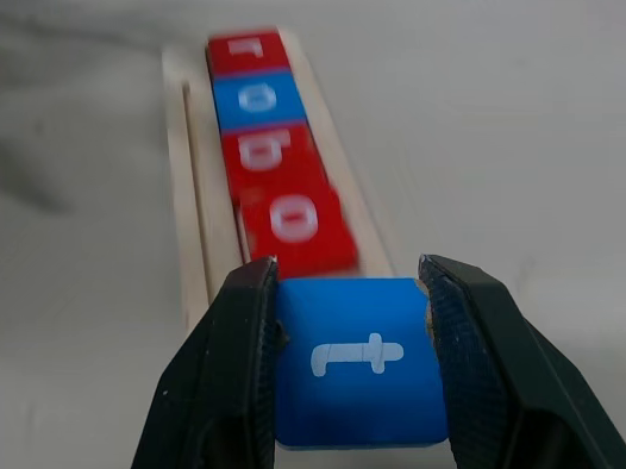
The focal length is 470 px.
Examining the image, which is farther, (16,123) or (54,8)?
(54,8)

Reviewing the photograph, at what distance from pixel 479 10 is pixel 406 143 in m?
0.110

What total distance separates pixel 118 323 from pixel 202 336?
0.072 meters

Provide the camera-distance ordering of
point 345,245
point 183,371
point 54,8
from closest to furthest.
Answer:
point 183,371
point 345,245
point 54,8

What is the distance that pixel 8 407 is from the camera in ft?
0.387

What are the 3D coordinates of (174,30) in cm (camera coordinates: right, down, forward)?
(-6.5, -9.6, 21.8)

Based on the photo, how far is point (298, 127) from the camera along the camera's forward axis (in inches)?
6.56

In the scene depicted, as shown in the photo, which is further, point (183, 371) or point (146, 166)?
point (146, 166)

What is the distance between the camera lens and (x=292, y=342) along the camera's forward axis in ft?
0.298

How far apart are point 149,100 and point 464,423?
16.8 cm

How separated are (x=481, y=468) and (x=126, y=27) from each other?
0.229 meters

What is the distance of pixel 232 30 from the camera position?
21.9cm

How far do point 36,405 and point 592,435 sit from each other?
0.122 meters

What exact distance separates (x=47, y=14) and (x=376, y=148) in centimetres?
17.7

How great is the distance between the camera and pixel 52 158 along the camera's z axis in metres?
0.168

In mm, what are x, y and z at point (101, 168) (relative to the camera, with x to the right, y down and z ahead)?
(-75, -24, 166)

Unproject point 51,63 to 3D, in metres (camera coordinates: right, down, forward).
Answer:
(-0.114, -0.075, 0.201)

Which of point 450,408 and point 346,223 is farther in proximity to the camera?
point 346,223

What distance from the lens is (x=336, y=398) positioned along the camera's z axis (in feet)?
0.285

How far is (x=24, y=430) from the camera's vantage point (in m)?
0.115

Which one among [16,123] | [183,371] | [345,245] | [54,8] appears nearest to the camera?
[183,371]

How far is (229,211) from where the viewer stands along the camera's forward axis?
0.155 m

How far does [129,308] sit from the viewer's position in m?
0.135
